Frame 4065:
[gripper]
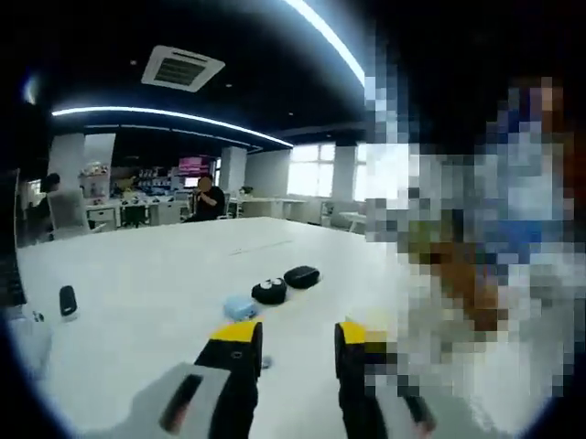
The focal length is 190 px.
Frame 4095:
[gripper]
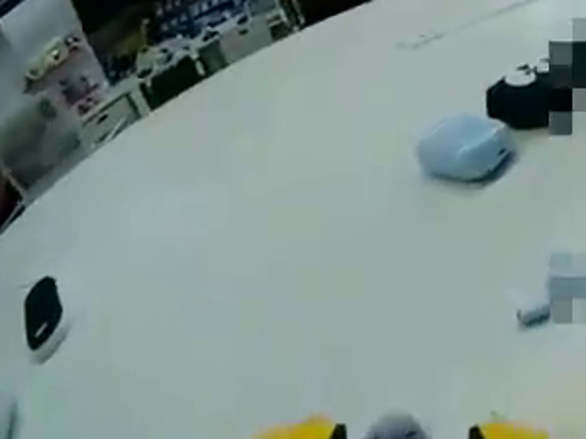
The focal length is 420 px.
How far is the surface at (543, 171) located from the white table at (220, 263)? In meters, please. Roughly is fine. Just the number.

0.2

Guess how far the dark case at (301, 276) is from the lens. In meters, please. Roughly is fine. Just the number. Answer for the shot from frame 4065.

0.4

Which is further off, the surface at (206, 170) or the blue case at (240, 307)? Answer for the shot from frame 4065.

surface at (206, 170)

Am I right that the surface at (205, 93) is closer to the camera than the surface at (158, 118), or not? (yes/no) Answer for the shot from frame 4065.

Yes

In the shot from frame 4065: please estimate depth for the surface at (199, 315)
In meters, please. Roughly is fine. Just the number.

0.3

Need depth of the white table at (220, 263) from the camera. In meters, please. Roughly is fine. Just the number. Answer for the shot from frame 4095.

0.3

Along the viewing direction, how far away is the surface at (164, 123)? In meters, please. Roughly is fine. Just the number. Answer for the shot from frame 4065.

3.2

